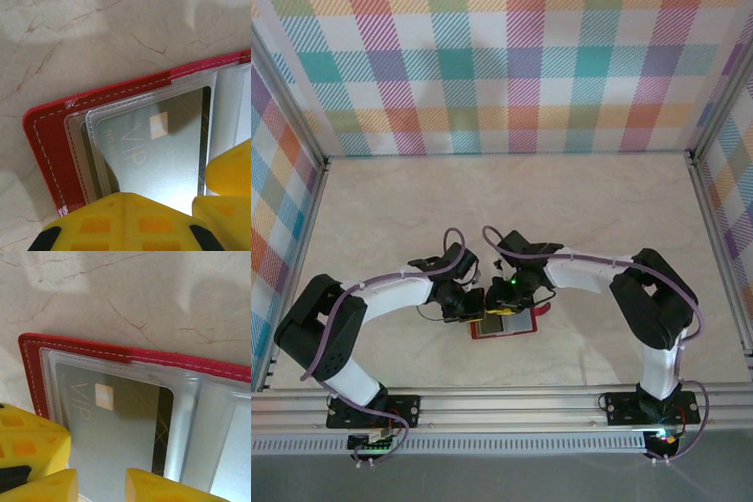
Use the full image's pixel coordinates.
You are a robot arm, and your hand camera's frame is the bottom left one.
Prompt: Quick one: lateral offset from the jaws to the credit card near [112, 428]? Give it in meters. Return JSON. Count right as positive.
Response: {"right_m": 0.005}

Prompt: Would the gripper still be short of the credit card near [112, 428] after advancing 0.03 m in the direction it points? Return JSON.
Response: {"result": false}

